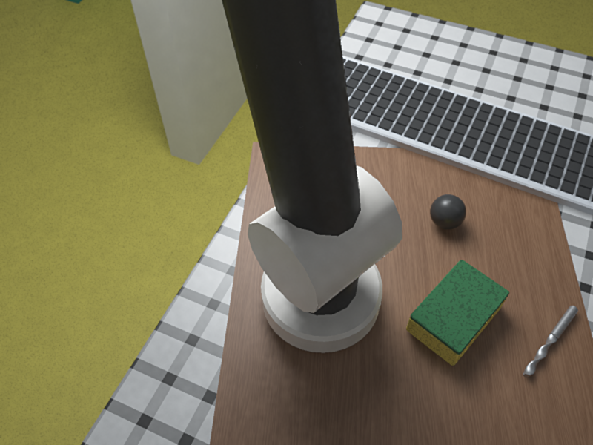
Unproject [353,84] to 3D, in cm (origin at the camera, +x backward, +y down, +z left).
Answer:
(-84.5, -20.2, -8.3)

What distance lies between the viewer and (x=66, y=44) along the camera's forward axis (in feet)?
7.481

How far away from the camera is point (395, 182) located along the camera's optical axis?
0.756 metres

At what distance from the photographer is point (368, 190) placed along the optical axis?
52.5 cm

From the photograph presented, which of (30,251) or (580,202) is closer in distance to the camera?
(580,202)

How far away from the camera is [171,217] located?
1.777m

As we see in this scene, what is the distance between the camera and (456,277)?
0.630 m

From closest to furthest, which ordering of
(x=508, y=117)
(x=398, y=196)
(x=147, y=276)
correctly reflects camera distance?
1. (x=398, y=196)
2. (x=508, y=117)
3. (x=147, y=276)

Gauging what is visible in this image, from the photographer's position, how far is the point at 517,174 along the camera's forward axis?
742mm

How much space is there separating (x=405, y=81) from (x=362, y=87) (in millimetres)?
67

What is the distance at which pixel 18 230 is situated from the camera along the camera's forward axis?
175.1 centimetres

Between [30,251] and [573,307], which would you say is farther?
[30,251]

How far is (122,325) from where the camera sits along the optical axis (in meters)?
1.564

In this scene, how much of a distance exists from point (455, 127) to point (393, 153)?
0.094m

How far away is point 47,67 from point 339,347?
201.1cm

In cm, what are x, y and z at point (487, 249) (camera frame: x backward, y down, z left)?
(-69.3, 3.2, -22.9)

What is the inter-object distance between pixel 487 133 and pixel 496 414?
0.383 metres
